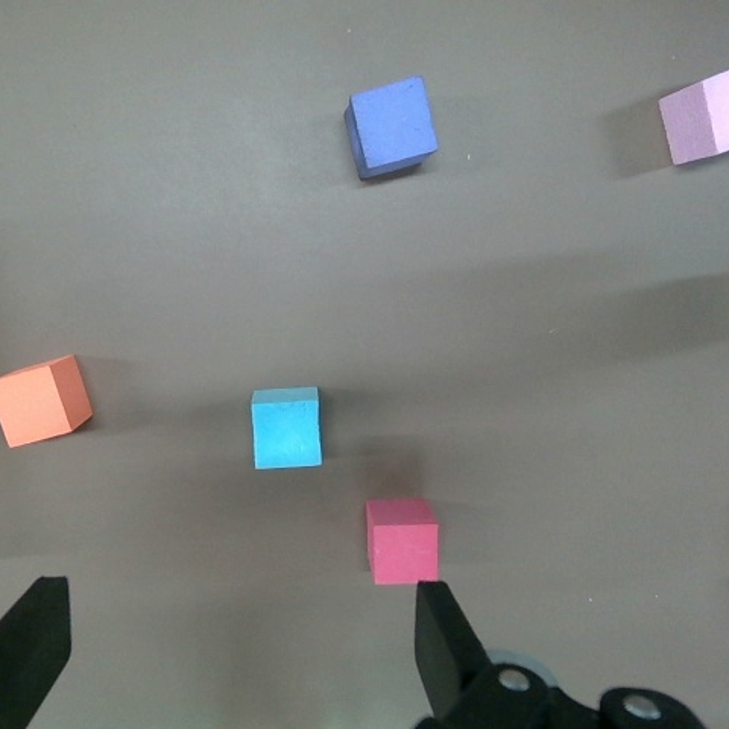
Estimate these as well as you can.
Treating the image as a 2D array with row 0 at the bottom, is the block at [388, 117] in a lower-numbered row than the pink cube at [401, 524]?
Answer: No.
If this photo were turned upside down, which would then appear higher in it: the pink cube at [401, 524] or the block at [388, 117]?
Answer: The pink cube.
